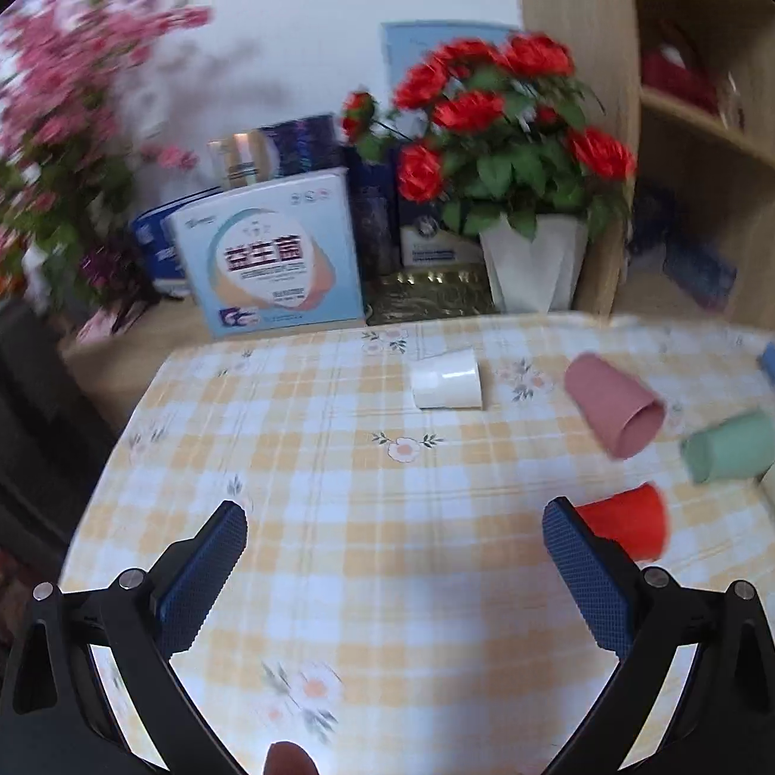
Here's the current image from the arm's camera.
If the small white cup at (x=446, y=380) and the pink cup at (x=625, y=415) traded places, would the small white cup at (x=446, y=380) then be on the left or right of the pink cup at (x=625, y=415) in the photo?
=> right
Should a centred tool travel towards or away from the right side of the frame to grab the red cup at (x=631, y=517)?
=> towards
A puck slides from the red cup at (x=631, y=517) horizontally toward the left border of the image. Will it go over the image's central vertical line?
=> yes
Keeping the pink cup at (x=625, y=415) visible while masking the small white cup at (x=446, y=380), from which side of the image should a card slide in: left or right?
=> left
